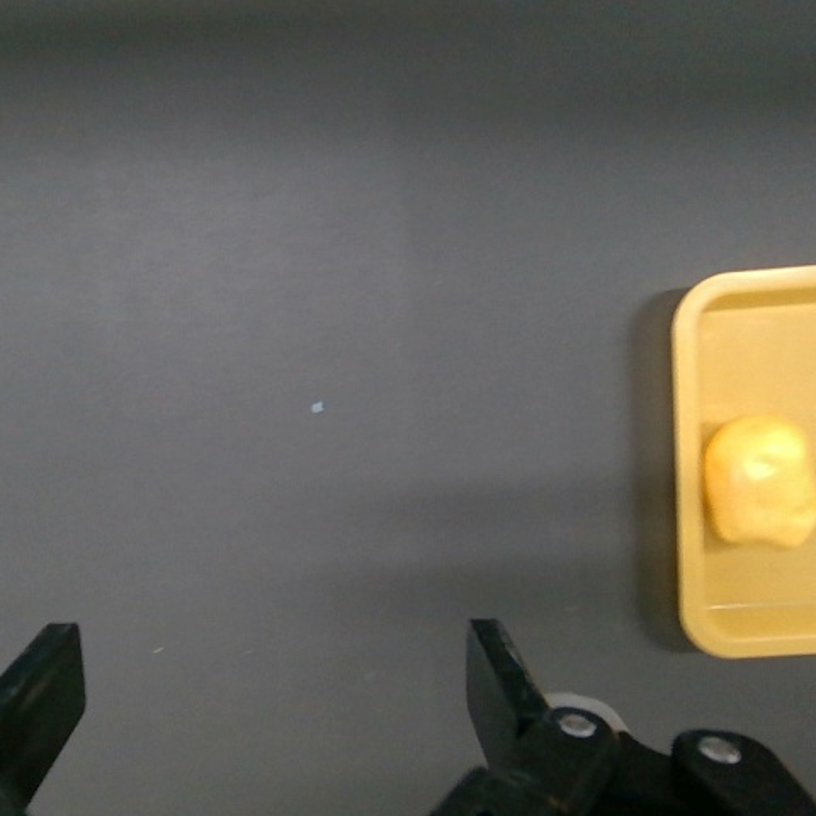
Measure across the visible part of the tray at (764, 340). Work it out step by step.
Real size ~ 25.8 cm
Edges: (764, 271), (764, 655)
Size in pixels = 655 - 271 = 384 px
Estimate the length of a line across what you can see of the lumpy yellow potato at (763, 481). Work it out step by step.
Real size ~ 8.2 cm
Edges: (763, 417), (763, 543)
Size in pixels = 543 - 417 = 126 px
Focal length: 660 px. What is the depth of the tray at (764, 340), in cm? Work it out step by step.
Distance from the camera = focal length * real size / size in pixels = 660 * 25.8 / 384 = 44.3 cm
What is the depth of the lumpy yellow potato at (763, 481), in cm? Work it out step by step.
Distance from the camera = focal length * real size / size in pixels = 660 * 8.2 / 126 = 43.0 cm
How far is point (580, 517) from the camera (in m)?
0.468
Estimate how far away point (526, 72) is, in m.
0.447
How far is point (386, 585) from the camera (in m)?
0.476
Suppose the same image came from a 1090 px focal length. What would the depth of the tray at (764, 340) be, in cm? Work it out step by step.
Distance from the camera = focal length * real size / size in pixels = 1090 * 25.8 / 384 = 73.2 cm
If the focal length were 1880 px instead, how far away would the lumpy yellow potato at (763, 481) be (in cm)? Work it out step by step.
Distance from the camera = focal length * real size / size in pixels = 1880 * 8.2 / 126 = 122.3 cm
